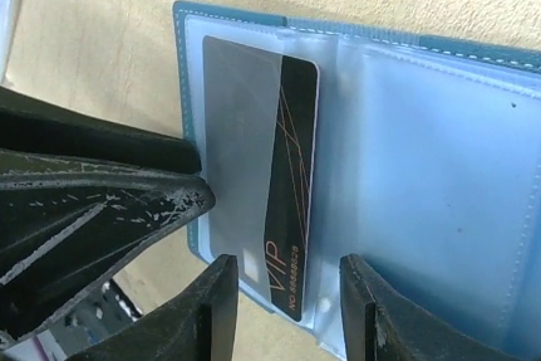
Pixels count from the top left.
Prompt: How far must I push the gripper forward so the fingertips line up with the thin dark credit card?
Response: It's 0.021 m.

Prompt: Is the robot's tool lined up with the thin dark credit card, allowing 0.01 m of error? Answer yes or no.
Response: No

